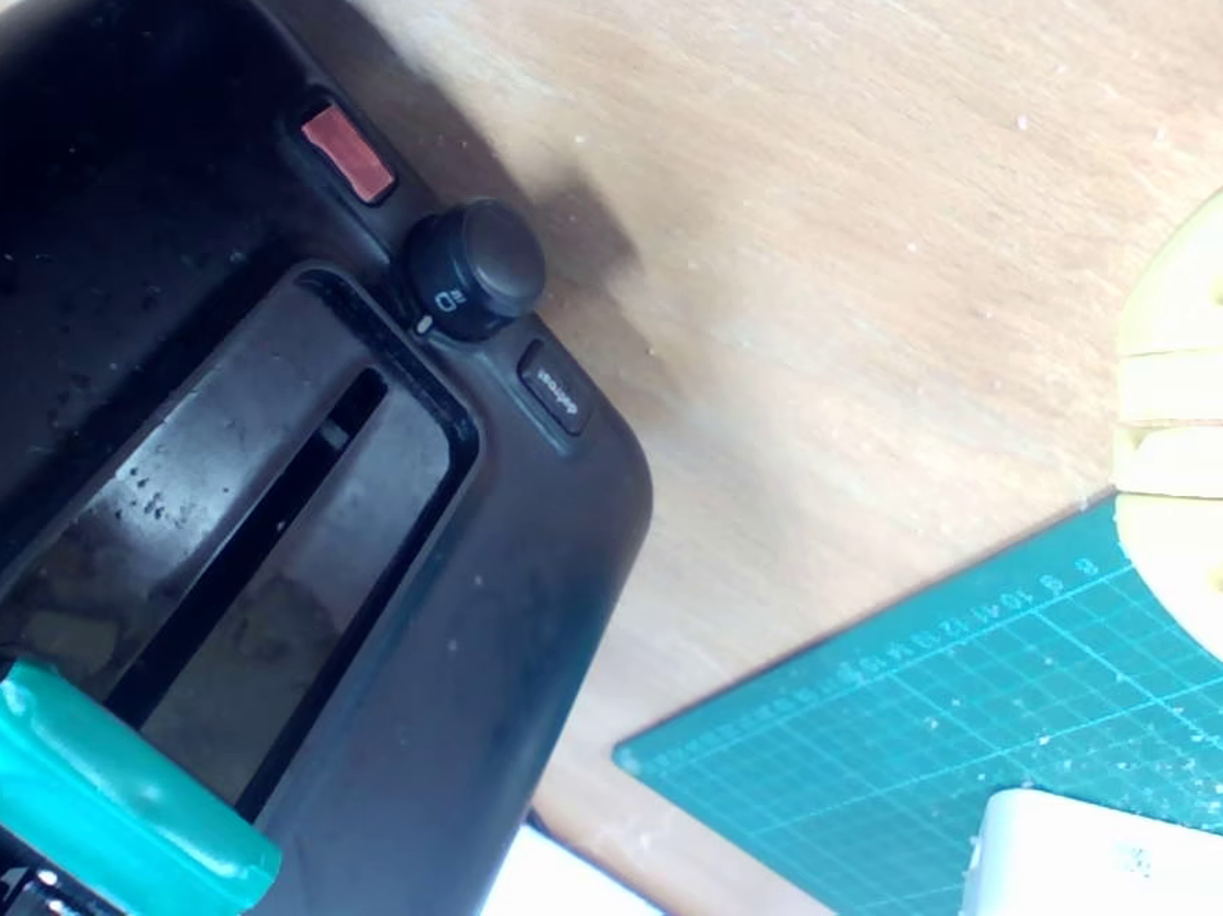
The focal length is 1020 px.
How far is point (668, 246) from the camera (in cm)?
32.6
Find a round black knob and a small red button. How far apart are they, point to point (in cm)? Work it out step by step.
Round black knob: at (476, 267), depth ≈ 27.6 cm
Small red button: at (348, 154), depth ≈ 27.9 cm
Gap across the image ≈ 4.6 cm
Depth gap = 27.9 - 27.6 = 0.3 cm
Distance = √(gap across the image² + depth gap²) = √(4.6² + 0.3²) = 4.6 cm
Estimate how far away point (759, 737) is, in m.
0.491
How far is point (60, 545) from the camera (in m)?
0.198
